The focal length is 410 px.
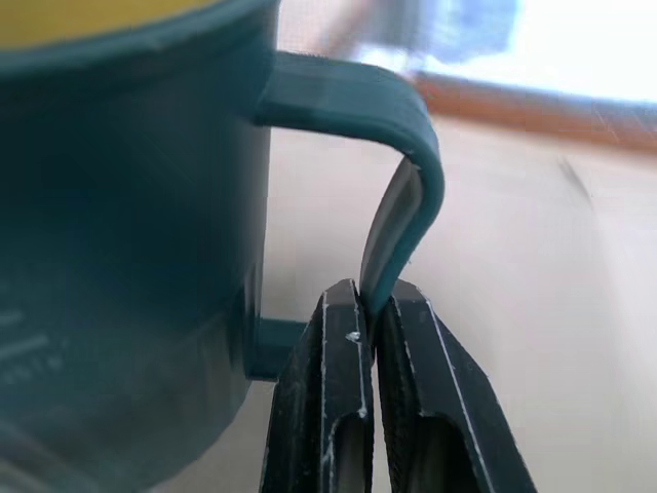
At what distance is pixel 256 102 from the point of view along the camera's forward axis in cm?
6.1

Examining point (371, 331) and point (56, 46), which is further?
point (371, 331)

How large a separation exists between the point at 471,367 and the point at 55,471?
0.277 feet

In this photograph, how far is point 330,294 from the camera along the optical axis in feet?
0.26

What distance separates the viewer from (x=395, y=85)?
6.9 cm

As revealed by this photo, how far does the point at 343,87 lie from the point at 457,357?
48 millimetres

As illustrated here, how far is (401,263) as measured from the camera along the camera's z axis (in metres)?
0.07

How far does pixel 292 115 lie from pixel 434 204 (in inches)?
1.08

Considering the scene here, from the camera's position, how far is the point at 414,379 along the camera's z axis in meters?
0.06

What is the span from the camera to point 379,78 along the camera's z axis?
6.9 centimetres

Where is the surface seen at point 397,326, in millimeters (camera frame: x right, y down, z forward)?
(13, 14, 71)

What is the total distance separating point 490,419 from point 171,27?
0.231 feet

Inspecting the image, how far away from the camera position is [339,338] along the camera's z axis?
6.9 centimetres

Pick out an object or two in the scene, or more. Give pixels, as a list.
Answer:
- loop handle (406,196)

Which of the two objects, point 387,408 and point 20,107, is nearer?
point 20,107

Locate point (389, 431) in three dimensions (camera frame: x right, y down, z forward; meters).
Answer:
(0.012, 0.033, 0.071)

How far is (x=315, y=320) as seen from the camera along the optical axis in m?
0.07
